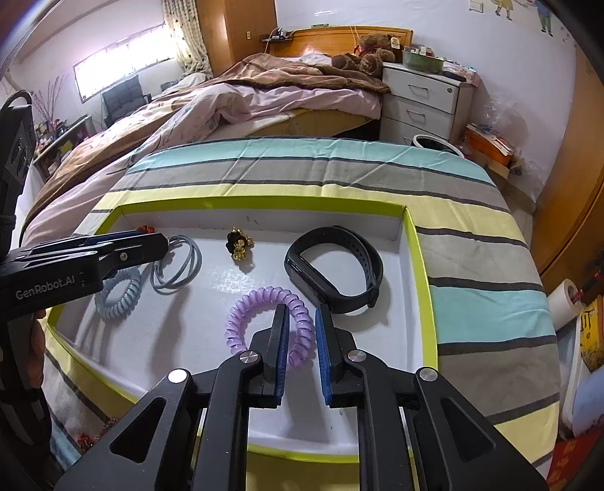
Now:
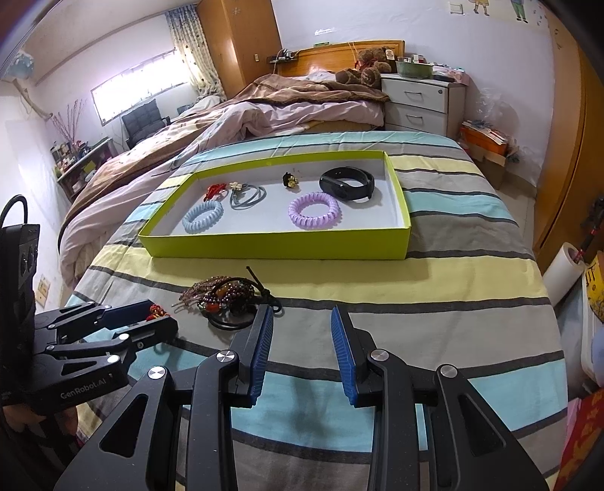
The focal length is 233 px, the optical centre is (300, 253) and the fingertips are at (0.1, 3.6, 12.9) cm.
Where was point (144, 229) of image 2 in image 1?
[51, 315]
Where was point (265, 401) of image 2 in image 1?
out of view
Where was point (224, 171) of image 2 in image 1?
[153, 209]
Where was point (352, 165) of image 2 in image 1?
[346, 224]
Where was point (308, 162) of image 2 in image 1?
[272, 210]
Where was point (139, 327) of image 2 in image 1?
out of view
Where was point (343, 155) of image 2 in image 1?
[332, 203]
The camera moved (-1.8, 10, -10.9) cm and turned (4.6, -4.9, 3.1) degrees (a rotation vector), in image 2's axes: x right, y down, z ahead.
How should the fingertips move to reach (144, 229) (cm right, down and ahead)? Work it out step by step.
Match in image 1: (51, 315)
Lens distortion: too large to triangulate
Depth by eye ≈ 23.2 cm
Right of the camera ≈ -18.7 cm
Down from the camera ≈ -2.8 cm
Offset = (right, down, depth) − fingertips = (-18.7, -2.8, 23.2) − (0.1, 3.6, 12.9) = (-18.8, -6.4, 10.3) cm
If I closed now, would that point be between the fingertips? no
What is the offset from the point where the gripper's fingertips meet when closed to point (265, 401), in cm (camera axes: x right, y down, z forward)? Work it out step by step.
Match in image 1: out of view, so can't triangulate
Depth by eye ≈ 12.1 cm
Right of the camera ≈ -2.1 cm
Down from the camera ≈ 9.1 cm
Offset = (right, down, depth) − fingertips = (-2.1, 9.1, 12.1) − (0.1, 3.6, 12.9) = (-2.2, 5.5, -0.8) cm
If I closed now, would that point be between the fingertips? no
